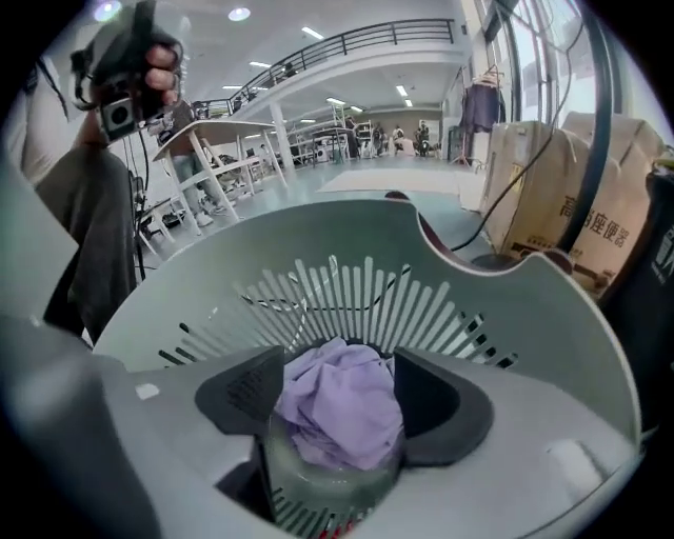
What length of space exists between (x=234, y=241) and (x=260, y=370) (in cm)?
13.5

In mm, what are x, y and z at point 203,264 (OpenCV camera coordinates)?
(-138, -7, 143)

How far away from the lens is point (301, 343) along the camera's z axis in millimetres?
276

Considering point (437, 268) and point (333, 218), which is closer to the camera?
point (437, 268)

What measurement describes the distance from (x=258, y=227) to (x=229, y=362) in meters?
0.13

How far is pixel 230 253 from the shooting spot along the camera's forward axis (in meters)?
0.15

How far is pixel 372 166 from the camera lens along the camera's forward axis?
2.03 m

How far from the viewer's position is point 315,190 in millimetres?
1373

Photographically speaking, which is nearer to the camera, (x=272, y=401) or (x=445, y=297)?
(x=272, y=401)

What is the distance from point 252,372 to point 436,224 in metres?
0.80

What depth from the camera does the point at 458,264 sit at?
0.348 ft

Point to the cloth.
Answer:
(338,421)

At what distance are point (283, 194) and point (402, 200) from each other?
164.8 cm

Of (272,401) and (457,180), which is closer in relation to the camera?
(272,401)

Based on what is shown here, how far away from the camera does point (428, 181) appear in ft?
3.90

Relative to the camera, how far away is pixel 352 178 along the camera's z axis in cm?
154.2

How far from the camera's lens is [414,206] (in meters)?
0.11

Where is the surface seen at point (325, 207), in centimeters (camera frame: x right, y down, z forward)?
(-0.7, -5.8, 14.1)
